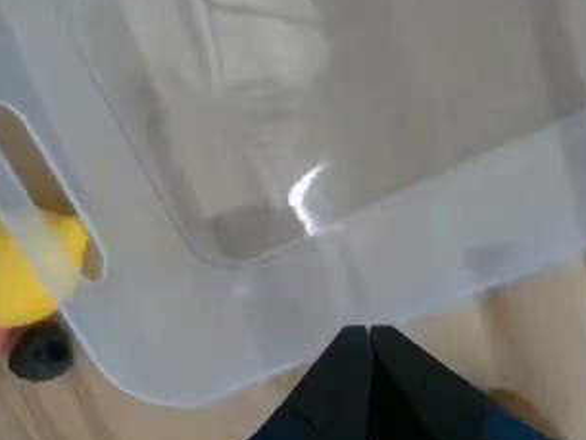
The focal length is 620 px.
Camera distance of the small dark ball near 41,354?
Answer:
248 millimetres or so.
Camera distance of the slot handle near 27,158?
Answer:
241 millimetres or so.
Width of the small dark ball near 41,354 please.
Answer:
25 millimetres, roughly.
